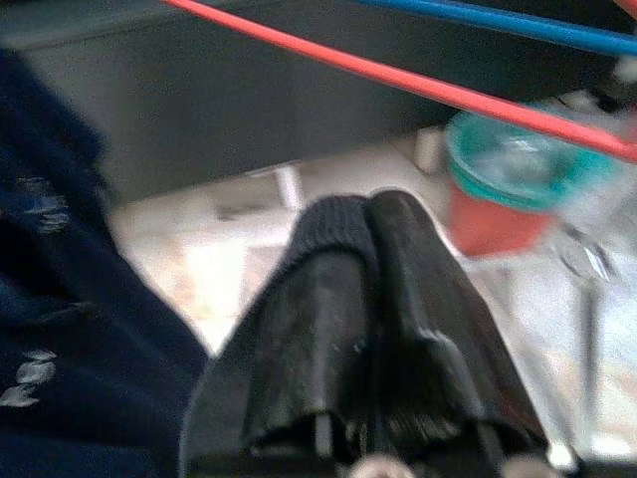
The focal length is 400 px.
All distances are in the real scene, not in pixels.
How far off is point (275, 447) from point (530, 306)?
88.0 cm

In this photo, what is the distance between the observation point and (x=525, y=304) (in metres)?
0.827

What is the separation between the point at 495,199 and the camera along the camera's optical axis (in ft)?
2.374

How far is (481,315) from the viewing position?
0.228ft

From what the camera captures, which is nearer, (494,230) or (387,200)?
(387,200)

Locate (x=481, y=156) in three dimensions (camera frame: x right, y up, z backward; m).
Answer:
(0.325, 0.155, -0.806)

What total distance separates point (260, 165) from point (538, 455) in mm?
797

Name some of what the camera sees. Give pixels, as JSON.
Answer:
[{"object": "teal liner", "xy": [508, 189]}]

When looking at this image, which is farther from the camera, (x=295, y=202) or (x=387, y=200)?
(x=295, y=202)

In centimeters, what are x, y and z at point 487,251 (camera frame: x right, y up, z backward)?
(36.2, -3.7, -86.7)

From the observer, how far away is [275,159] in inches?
32.51

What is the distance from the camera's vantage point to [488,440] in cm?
6.3

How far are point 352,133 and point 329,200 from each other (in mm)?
774

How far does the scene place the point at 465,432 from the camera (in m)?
0.065

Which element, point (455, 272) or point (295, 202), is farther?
point (295, 202)

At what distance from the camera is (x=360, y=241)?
0.070 m

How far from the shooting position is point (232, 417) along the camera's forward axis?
3.21 inches

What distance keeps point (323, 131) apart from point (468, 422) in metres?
0.783
